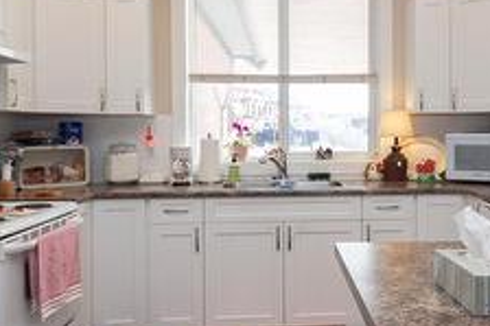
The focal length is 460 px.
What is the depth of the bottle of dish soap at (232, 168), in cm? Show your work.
Endpoints: (233, 154), (233, 187)
Real span ≈ 22.3 cm
Apparent span = 187 − 154 = 33 px
Depth = focal length × real span / apparent span = 460 × 22.3 / 33 = 310.8 cm
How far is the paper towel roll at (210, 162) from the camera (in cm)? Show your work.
Endpoints: (210, 134), (206, 183)
Real span ≈ 32.8 cm
Apparent span = √((210 − 206)² + (183 − 134)²) = 49 px
Depth = focal length × real span / apparent span = 460 × 32.8 / 49 = 307.9 cm
